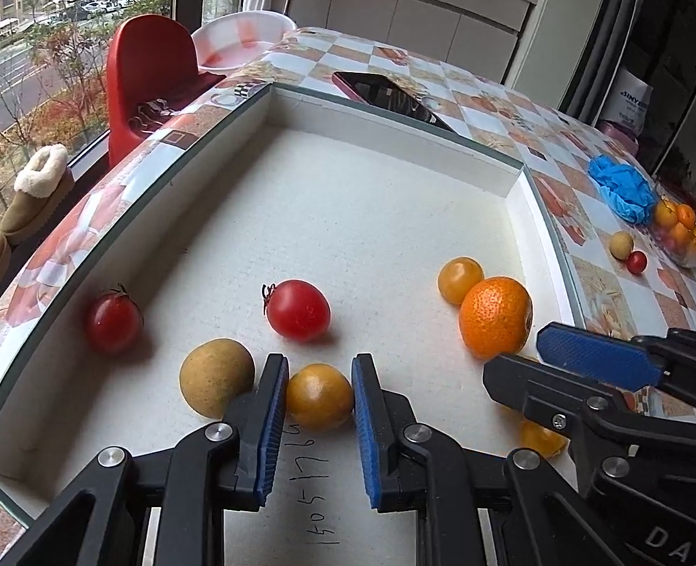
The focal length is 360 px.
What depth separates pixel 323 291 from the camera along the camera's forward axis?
0.531 feet

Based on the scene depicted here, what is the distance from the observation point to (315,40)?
46.5 centimetres

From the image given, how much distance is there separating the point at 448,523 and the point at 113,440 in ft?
0.356

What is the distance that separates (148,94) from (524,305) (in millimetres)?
900

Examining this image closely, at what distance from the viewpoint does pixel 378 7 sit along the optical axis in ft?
3.993

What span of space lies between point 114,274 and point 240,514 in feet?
0.334

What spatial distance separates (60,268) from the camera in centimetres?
13.1

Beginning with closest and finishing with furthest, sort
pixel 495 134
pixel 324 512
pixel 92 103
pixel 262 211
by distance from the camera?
pixel 324 512, pixel 262 211, pixel 495 134, pixel 92 103

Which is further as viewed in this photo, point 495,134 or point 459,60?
point 459,60

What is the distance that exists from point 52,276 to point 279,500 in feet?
0.469

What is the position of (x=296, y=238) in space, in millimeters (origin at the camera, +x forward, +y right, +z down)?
(180, -26, -23)

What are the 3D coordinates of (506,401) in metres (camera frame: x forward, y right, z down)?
(0.110, 0.055, 0.041)

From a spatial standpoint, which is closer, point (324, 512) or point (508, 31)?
point (324, 512)

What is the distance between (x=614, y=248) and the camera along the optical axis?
259 mm

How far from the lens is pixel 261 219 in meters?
0.183

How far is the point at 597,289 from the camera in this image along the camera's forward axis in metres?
0.224

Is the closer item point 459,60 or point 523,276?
point 523,276

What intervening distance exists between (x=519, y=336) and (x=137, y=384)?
0.497 ft

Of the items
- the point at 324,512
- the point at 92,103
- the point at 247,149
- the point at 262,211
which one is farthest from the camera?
the point at 92,103

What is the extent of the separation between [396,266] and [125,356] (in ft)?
0.441

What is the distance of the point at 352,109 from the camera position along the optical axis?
0.794 feet

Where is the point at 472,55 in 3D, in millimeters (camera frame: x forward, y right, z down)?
(1321, 596, -1033)

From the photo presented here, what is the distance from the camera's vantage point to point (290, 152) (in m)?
0.232
